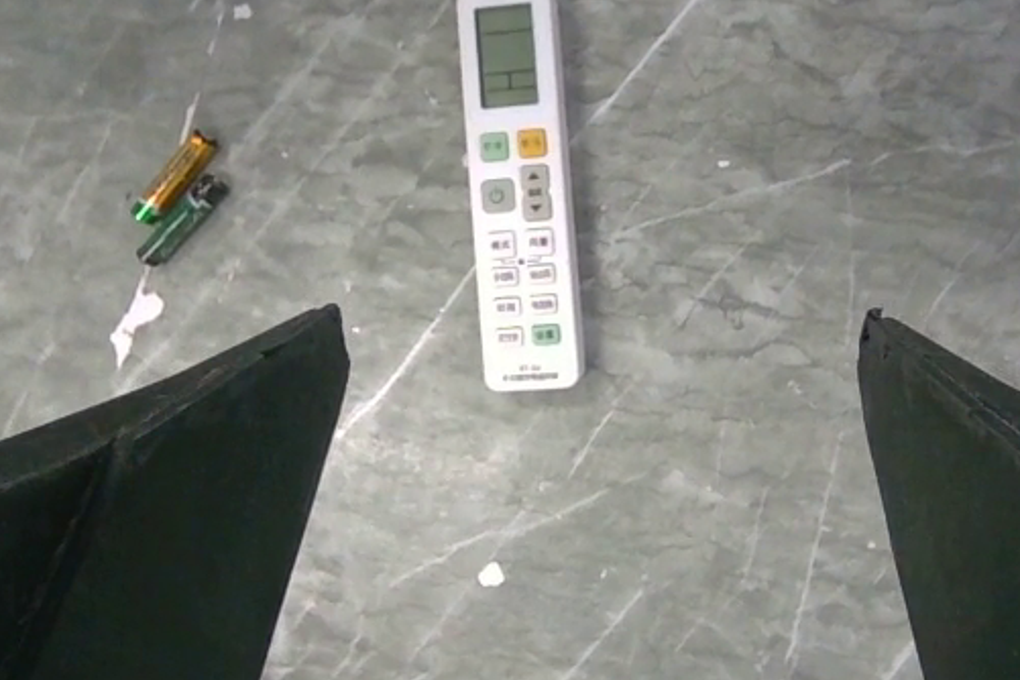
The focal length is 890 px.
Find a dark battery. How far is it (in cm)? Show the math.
Pixel: (186, 214)
Opposite edges: (144, 264), (218, 180)
Size in pixels = sqrt((218 - 144)^2 + (264 - 180)^2) = 112 px
Physical size ≈ 4.5 cm
Distance = focal length * physical size / size in pixels = 890 * 4.5 / 112 = 35.8 cm
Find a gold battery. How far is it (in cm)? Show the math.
Pixel: (192, 157)
Opposite edges: (138, 221), (208, 137)
Size in pixels = sqrt((208 - 138)^2 + (221 - 137)^2) = 109 px
Physical size ≈ 4.4 cm
Distance = focal length * physical size / size in pixels = 890 * 4.4 / 109 = 35.9 cm
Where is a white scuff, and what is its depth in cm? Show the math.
Pixel: (143, 310)
Opposite edges: (116, 358), (152, 294)
Size in pixels = sqrt((152 - 116)^2 + (358 - 294)^2) = 73 px
Physical size ≈ 3.0 cm
Distance = focal length * physical size / size in pixels = 890 * 3.0 / 73 = 36.6 cm
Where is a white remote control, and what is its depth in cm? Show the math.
Pixel: (510, 21)
Opposite edges: (471, 191), (568, 184)
Size in pixels = sqrt((568 - 471)^2 + (191 - 184)^2) = 97 px
Physical size ≈ 3.6 cm
Distance = focal length * physical size / size in pixels = 890 * 3.6 / 97 = 33.0 cm
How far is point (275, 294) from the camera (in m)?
0.351
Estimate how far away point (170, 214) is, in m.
0.351
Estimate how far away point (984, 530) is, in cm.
9.4
